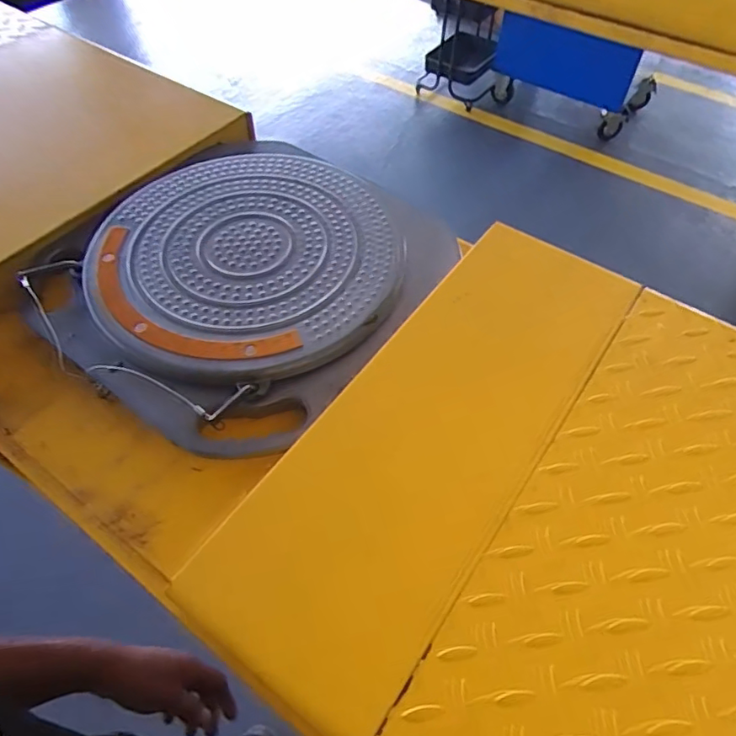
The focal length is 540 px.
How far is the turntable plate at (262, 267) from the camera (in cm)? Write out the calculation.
Endpoints: (82, 267), (403, 267)
Real size ~ 34.8 cm
Size in pixels = 403 - 82 = 321 px
Distance from the camera = focal length * real size / size in pixels = 540 * 34.8 / 321 = 58.5 cm
